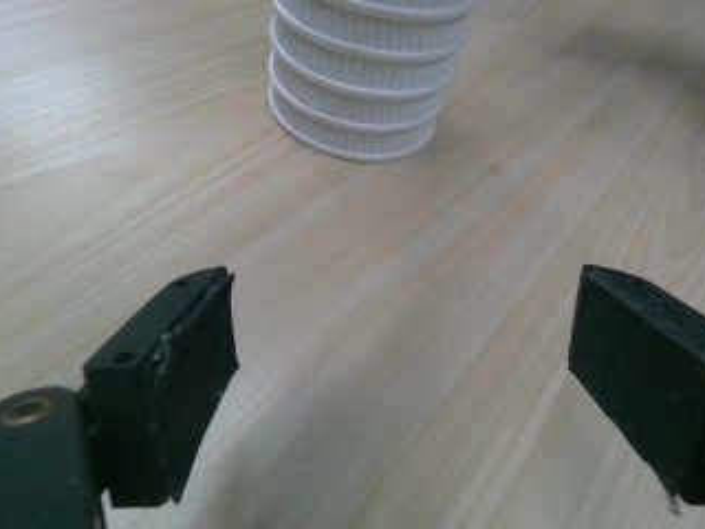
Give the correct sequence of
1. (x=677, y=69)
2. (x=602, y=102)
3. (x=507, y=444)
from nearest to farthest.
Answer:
(x=507, y=444), (x=602, y=102), (x=677, y=69)

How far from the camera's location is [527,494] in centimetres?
13.0

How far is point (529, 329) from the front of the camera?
16.4cm

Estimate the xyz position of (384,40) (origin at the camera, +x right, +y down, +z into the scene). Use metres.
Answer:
(0.011, -0.076, 0.162)

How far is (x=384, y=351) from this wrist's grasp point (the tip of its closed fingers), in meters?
0.041

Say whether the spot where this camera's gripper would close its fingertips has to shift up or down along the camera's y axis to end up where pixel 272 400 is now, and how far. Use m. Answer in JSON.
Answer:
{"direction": "down", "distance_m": 0.031}

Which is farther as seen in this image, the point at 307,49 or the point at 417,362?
the point at 307,49

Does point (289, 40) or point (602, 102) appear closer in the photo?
point (289, 40)

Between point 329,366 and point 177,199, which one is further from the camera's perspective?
point 177,199

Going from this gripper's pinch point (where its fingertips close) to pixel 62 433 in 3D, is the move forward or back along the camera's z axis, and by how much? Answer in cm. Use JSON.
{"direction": "back", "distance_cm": 5.6}

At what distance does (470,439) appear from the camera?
0.448ft

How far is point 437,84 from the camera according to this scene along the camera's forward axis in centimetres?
18.7

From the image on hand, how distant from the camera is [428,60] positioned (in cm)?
17.2

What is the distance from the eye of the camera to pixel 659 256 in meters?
0.198

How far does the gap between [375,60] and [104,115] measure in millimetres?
112

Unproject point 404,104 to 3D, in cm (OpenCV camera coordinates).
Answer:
(2.0, -6.2, 18.6)

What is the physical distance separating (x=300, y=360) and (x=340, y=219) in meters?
0.060

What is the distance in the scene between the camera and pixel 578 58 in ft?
0.991

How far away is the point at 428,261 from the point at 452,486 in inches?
3.04

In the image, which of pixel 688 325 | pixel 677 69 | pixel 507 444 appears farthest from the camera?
pixel 677 69

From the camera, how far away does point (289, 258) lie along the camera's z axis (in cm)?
16.6

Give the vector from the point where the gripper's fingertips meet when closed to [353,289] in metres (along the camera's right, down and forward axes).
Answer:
(-0.010, 0.001, 0.049)

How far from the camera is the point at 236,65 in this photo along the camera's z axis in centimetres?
23.2

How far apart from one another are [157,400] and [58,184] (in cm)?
13.7

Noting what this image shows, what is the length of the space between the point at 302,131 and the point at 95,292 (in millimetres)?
101

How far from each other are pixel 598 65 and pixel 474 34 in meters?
0.082

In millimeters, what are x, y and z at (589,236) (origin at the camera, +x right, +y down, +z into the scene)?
(99, -11, 198)
